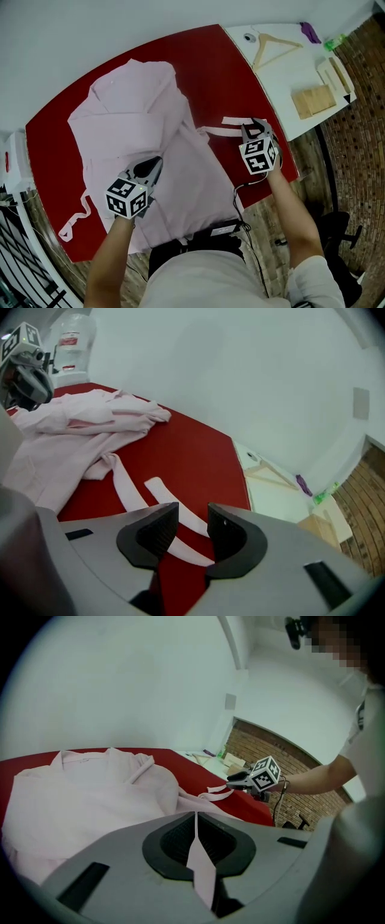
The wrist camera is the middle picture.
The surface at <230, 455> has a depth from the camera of 36 centimetres.
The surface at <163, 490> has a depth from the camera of 16 centimetres.
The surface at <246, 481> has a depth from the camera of 28 centimetres.
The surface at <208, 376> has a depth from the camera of 39 centimetres.
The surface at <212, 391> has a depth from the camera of 43 centimetres.
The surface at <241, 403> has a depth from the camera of 43 centimetres.
